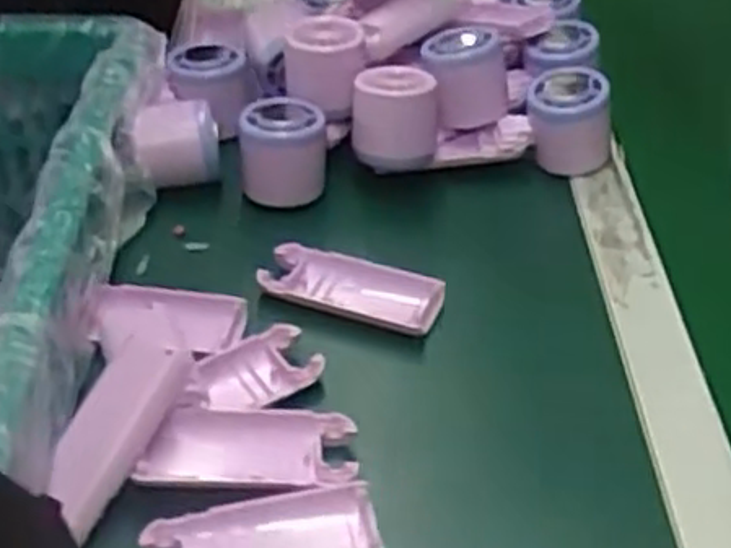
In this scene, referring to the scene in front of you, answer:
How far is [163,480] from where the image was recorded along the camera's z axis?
48.8cm

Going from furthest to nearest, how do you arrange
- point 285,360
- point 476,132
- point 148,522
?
point 476,132
point 285,360
point 148,522

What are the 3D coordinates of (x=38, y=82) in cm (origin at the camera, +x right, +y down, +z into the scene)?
(-24.4, -14.3, 78.4)

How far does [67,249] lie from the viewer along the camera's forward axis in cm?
55.1

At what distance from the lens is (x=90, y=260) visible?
1.946 ft

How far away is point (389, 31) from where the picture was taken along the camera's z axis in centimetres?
74.8

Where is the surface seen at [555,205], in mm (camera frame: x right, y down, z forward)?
(123, -44, 666)

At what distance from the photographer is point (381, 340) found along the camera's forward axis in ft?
1.945

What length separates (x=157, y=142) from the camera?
0.684 metres

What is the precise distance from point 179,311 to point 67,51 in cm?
28.0

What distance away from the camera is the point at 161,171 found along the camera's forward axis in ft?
2.276

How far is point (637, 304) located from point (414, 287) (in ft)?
0.433

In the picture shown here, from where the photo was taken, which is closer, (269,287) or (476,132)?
(269,287)

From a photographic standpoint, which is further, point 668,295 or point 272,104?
point 272,104

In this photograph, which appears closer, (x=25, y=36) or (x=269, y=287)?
(x=269, y=287)

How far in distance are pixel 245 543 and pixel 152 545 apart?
4.5 cm

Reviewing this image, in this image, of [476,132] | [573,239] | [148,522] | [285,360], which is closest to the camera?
[148,522]

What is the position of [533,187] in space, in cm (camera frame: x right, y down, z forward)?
(11.1, -5.7, 68.5)

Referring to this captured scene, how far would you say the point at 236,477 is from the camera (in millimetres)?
497

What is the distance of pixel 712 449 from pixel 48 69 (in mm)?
543

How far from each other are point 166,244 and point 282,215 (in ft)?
0.250

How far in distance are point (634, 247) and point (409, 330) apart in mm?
161

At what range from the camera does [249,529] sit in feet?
1.621
